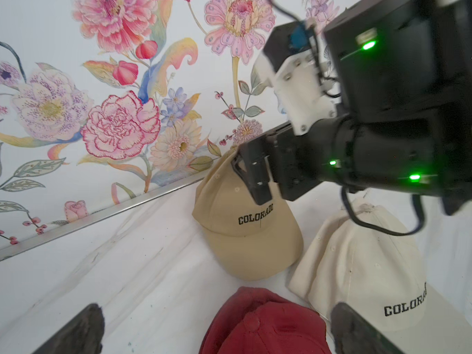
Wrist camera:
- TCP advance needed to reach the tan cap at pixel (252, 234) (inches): 11.3
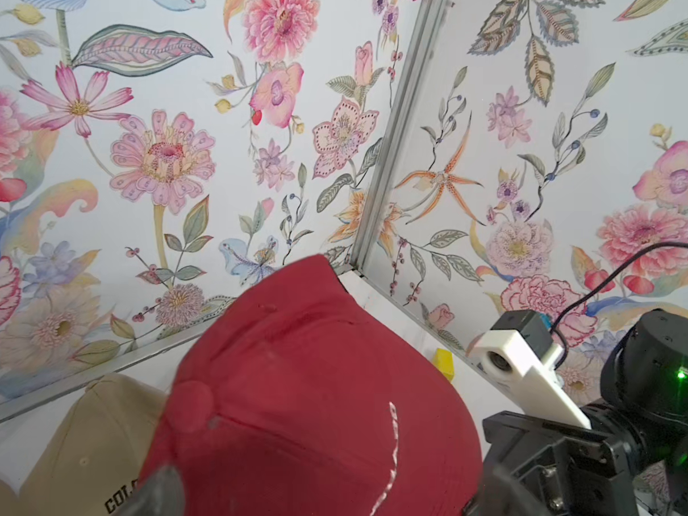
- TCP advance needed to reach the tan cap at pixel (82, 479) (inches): 7.8
